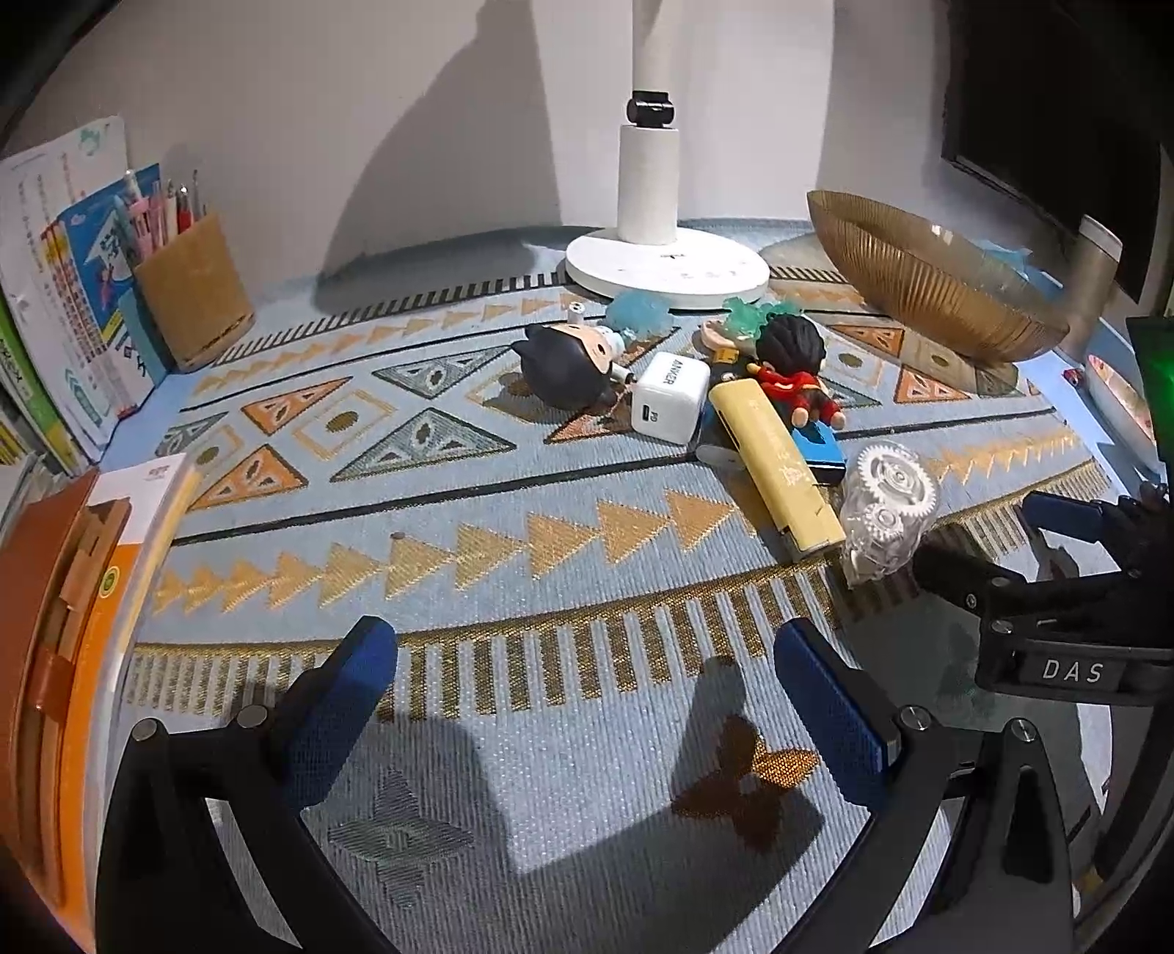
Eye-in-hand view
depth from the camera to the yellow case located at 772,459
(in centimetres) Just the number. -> 15.8
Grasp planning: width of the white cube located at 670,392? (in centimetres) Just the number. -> 2.8
